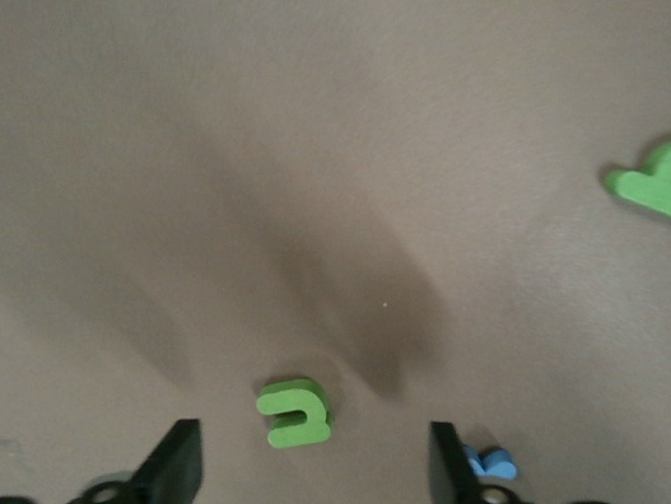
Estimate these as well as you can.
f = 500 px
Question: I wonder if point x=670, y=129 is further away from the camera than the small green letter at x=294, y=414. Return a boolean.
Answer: False

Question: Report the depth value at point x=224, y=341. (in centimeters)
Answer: 18.0 cm

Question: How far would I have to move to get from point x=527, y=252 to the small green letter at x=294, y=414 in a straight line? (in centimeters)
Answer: 10.2 cm

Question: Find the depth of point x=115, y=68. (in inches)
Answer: 6.3 in

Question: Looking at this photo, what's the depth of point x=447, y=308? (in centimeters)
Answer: 17.0 cm

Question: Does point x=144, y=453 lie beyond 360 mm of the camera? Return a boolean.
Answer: False

